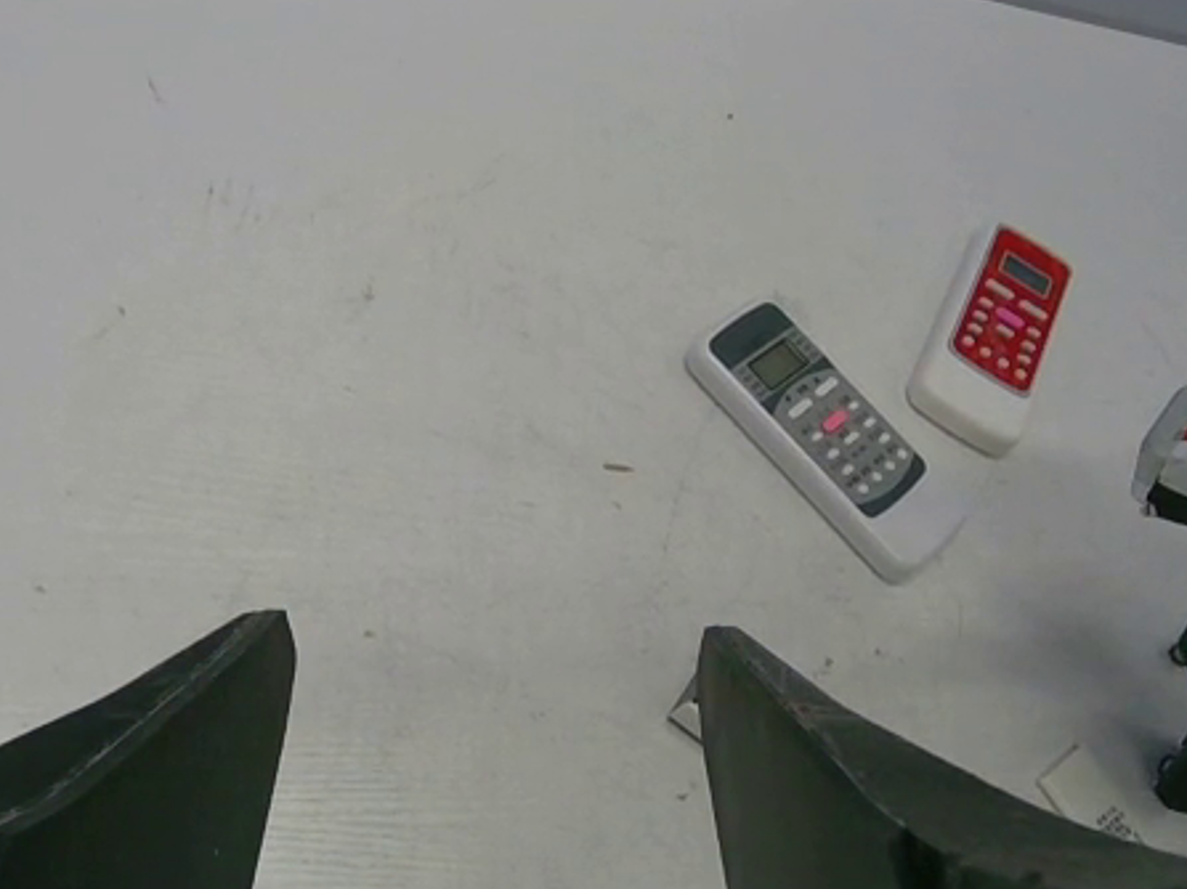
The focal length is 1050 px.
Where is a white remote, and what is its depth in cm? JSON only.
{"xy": [975, 372], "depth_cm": 47.2}
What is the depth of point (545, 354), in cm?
43.5
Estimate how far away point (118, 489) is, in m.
0.365
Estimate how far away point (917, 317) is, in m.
0.500
